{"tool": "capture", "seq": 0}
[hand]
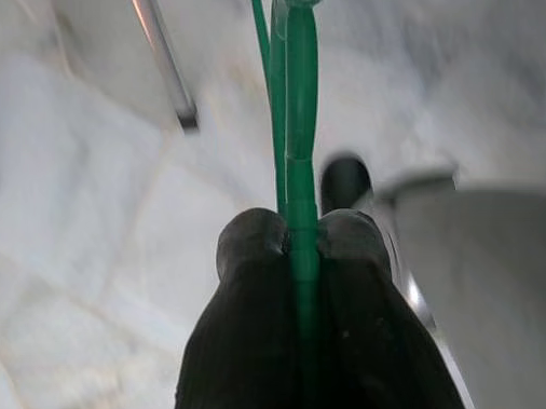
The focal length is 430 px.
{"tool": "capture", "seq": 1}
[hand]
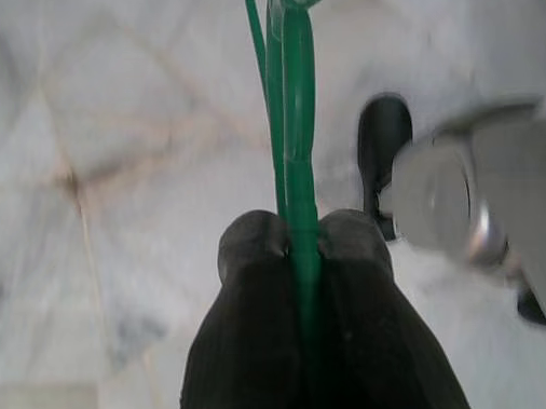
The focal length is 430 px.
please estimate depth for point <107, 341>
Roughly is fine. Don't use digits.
Sixty-five centimetres
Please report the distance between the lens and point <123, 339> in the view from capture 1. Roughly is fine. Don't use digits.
Sixty-four centimetres
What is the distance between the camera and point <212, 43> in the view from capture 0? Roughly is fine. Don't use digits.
Fifty-eight centimetres
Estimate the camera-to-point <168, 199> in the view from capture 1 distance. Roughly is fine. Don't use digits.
Sixty-one centimetres
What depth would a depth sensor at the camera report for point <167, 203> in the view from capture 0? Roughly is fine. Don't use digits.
Sixty-one centimetres
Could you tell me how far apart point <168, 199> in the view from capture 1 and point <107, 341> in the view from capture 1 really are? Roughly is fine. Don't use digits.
Twenty-four centimetres
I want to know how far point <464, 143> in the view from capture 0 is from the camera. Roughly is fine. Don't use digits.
Fifty-eight centimetres
